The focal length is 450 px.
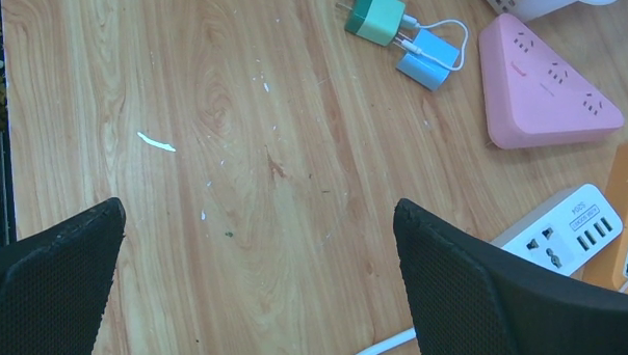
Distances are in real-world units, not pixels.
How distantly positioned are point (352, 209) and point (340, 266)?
4.8cm

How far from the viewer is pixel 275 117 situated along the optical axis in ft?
1.263

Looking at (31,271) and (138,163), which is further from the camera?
(138,163)

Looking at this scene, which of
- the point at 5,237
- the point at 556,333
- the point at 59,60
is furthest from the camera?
the point at 59,60

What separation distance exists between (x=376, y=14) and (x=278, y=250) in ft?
0.750

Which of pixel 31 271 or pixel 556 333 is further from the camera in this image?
pixel 31 271

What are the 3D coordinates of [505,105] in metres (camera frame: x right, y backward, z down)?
(0.163, -0.392, -0.062)

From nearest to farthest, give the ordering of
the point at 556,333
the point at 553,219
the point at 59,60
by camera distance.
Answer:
the point at 556,333
the point at 59,60
the point at 553,219

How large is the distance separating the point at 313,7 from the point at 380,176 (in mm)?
174

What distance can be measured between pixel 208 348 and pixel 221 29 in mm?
267

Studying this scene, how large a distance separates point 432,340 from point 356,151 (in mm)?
286

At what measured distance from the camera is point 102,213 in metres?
0.126

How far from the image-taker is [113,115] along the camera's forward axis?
351mm

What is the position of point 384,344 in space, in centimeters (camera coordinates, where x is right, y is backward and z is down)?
(5.3, -35.5, 12.7)

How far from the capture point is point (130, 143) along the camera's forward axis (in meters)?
0.349

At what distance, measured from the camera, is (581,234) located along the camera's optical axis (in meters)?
0.393

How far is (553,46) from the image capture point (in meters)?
0.478

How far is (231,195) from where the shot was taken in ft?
1.181

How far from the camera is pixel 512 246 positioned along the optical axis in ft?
1.228

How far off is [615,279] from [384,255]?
0.618 feet

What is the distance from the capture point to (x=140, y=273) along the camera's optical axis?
32.9 centimetres

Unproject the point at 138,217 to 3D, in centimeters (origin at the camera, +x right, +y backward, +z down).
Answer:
(-13.6, -33.8, 3.1)

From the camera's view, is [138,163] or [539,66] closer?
[138,163]
